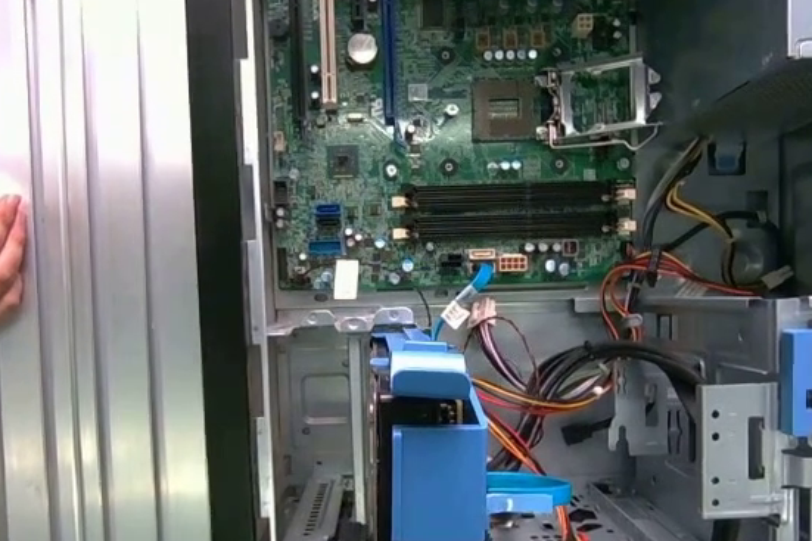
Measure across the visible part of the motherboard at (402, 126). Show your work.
True size ≈ 23.9 cm
Edges: (271, 126), (635, 126)
Size in pixels = 635 - 271 = 364 px
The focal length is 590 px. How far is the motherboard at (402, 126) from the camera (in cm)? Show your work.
Distance from the camera = focal length × true size / size in pixels = 590 × 23.9 / 364 = 38.7 cm
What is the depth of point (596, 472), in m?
0.422
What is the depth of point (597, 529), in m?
0.349
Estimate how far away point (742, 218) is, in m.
0.405
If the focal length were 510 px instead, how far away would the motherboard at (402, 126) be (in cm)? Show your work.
Distance from the camera = focal length × true size / size in pixels = 510 × 23.9 / 364 = 33.5 cm
